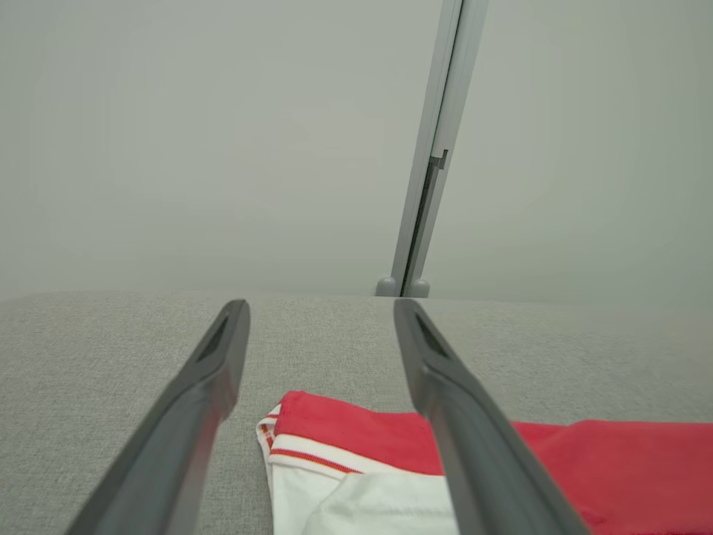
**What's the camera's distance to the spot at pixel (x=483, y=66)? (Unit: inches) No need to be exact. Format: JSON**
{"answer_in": 25}

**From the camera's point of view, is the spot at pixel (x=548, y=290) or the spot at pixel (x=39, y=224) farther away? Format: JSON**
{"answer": "spot at pixel (x=548, y=290)"}

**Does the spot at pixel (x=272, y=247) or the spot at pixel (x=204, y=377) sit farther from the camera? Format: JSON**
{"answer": "spot at pixel (x=272, y=247)"}

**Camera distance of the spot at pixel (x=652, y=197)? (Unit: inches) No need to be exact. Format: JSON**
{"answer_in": 31}

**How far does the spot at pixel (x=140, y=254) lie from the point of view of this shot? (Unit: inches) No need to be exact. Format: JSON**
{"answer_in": 27}

